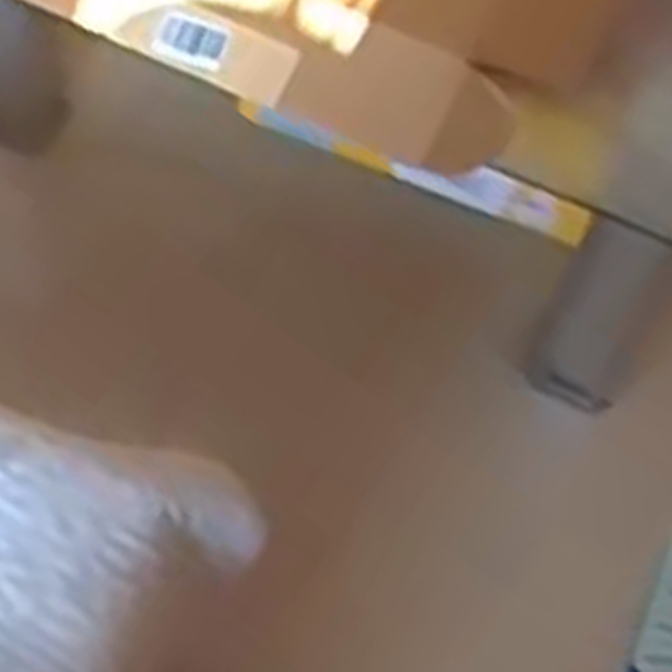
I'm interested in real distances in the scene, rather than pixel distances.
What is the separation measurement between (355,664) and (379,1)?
62.9 cm

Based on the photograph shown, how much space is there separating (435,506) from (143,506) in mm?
471

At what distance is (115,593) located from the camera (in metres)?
1.040

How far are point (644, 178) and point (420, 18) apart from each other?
0.675ft

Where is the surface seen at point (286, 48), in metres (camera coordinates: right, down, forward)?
(-0.034, -0.199, 1.136)

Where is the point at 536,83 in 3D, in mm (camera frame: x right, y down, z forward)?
(142, -180, 1184)

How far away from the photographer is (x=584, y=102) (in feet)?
3.929

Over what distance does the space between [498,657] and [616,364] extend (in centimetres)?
27.5

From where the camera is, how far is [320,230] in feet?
5.068

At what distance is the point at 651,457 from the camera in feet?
4.774

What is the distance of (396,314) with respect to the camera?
60.19 inches

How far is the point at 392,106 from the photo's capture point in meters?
1.123

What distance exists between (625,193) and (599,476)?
1.143 feet

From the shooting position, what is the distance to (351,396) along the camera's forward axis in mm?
1535

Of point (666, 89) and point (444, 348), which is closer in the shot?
point (666, 89)

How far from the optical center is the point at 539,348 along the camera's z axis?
1.488 meters

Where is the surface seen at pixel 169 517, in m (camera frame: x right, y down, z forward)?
(-0.111, 0.121, 1.099)

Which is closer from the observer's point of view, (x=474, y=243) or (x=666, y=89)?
(x=666, y=89)

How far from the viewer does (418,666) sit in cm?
146.6

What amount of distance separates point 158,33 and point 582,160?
1.033 ft
